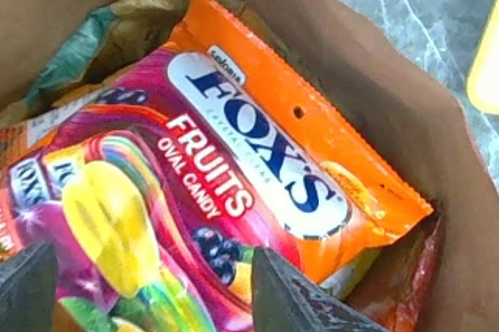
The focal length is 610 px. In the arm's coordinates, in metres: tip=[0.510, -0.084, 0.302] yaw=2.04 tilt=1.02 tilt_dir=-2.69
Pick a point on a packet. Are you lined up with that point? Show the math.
Packet: pixel (156, 193)
Going straight down, the gripper lands at: (179, 267)
Error right in the picture ≈ -0.008 m
Error up in the picture ≈ 0.028 m
Picture right, in the arm's axes = (cos(yaw), sin(yaw)) = (cos(2.04), sin(2.04)) = (-0.452, 0.892)
Picture up, in the arm's axes = (-sin(yaw), cos(yaw)) = (-0.892, -0.452)
Move = error right × picture right + error up × picture up = -0.008 × (-0.452, 0.892) + 0.028 × (-0.892, -0.452) = (-0.021, -0.020) m
New position = tip + move = (0.510, -0.084) + (-0.021, -0.020) = (0.489, -0.104) m
Distance to move = √((-0.021)² + (-0.020)²) = 0.029 m
Lined up (within 0.02 m)? 0.029 ≥ 0.02, so no
